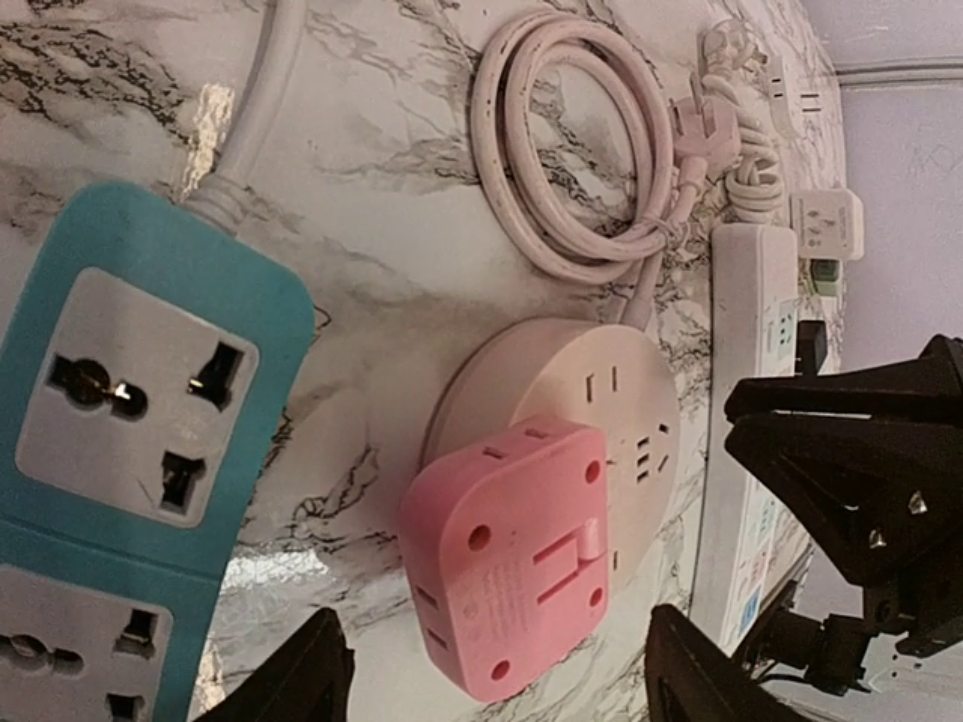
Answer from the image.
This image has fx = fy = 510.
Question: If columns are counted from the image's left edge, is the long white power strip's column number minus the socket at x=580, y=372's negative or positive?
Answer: positive

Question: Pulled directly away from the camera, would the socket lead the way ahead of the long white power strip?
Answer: no

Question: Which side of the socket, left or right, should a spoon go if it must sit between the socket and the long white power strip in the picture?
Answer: right

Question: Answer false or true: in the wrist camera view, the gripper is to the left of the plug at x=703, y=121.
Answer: true

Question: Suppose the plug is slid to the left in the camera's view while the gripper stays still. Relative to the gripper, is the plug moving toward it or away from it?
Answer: toward it

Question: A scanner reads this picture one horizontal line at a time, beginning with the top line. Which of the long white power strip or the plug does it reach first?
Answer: the plug

